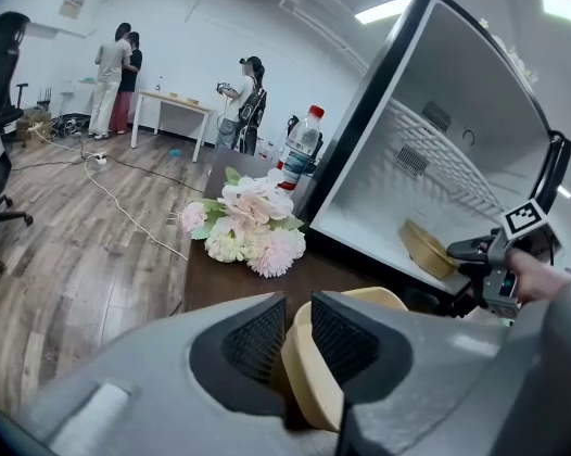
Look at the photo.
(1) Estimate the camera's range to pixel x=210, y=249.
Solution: about 17.2cm
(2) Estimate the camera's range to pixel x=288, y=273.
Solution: about 21.9cm
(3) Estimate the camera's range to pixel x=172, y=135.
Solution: about 248.1cm
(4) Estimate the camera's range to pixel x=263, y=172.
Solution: about 50.4cm
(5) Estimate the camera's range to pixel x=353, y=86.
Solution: about 241.3cm
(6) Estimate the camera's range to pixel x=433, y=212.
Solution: about 37.2cm
